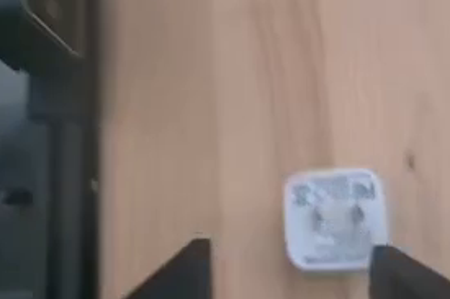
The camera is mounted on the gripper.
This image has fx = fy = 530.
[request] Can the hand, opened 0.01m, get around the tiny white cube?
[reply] No
